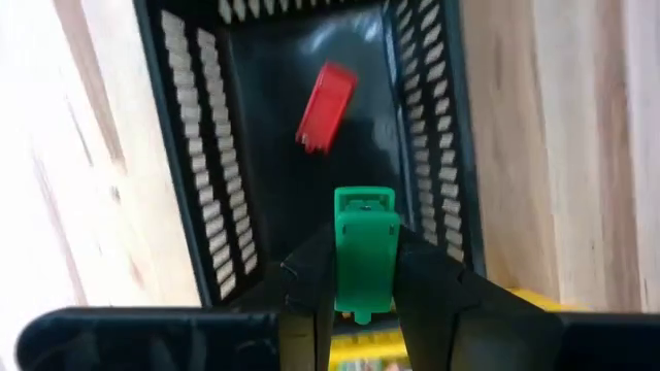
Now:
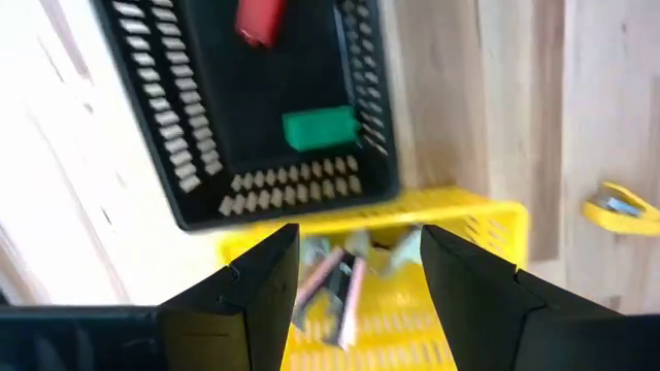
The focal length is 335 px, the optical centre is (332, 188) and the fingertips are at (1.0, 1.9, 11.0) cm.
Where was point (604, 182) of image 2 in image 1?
out of view
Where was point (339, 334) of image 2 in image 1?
out of view
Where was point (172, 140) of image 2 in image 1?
[213, 236]
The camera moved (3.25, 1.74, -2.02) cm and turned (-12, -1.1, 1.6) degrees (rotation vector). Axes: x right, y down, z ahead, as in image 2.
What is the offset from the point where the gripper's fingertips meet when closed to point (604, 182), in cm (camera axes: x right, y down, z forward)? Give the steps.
Same point in image 1: out of view, so can't triangulate
Depth by eye ≈ 21.1 cm
Right of the camera ≈ 17.4 cm
Down from the camera ≈ -0.4 cm
Offset = (right, down, depth) - fingertips = (17.4, -0.4, 21.1) - (1.0, 1.9, 11.0) = (16.4, -2.3, 10.1) cm
Between the fingers? no
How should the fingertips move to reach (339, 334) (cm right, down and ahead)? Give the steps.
Same point in image 1: out of view, so can't triangulate
Depth by eye ≈ 19.3 cm
Right of the camera = (x - centre x) * depth / focal length = (339 - 332) * 19.3 / 335 = 0.4 cm
Down from the camera = (y - centre y) * depth / focal length = (334 - 188) * 19.3 / 335 = 8.4 cm
Offset = (right, down, depth) - fingertips = (0.4, 8.4, 19.3) - (1.0, 1.9, 11.0) = (-0.6, 6.5, 8.3) cm
Between the fingers? no
